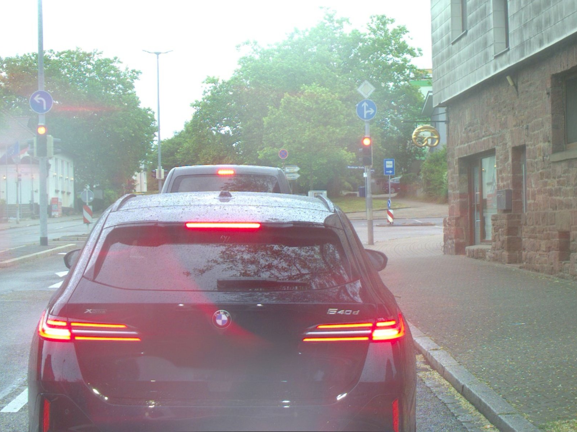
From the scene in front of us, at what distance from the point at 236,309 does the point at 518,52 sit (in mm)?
16112

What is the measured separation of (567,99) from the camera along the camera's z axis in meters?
19.0

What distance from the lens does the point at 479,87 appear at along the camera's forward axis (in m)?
23.7

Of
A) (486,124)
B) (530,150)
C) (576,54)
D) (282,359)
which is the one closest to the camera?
(282,359)

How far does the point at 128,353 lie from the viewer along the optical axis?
5319 mm

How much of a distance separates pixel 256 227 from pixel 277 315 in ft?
1.27

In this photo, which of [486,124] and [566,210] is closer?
[566,210]

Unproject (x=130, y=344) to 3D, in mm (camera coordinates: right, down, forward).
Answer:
(-691, 557, 5380)

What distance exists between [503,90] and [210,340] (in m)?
18.2

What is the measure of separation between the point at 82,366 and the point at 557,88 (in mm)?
15101

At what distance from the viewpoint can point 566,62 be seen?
18710mm

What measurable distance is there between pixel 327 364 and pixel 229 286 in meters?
0.54

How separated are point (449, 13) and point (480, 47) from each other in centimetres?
322

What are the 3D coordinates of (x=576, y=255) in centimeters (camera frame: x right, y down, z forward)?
(428, 58, 1845)

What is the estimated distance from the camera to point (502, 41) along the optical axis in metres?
21.5

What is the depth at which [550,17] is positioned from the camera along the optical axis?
18629 mm

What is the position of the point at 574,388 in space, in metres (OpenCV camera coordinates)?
(2.07, 1.24, 8.96)

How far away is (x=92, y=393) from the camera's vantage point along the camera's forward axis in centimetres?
530

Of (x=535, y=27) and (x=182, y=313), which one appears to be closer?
(x=182, y=313)

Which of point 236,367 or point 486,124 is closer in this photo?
point 236,367

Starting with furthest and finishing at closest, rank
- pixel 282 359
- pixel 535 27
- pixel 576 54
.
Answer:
pixel 535 27 > pixel 576 54 > pixel 282 359

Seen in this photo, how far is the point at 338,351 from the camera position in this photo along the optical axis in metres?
5.32

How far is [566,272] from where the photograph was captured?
61.3ft
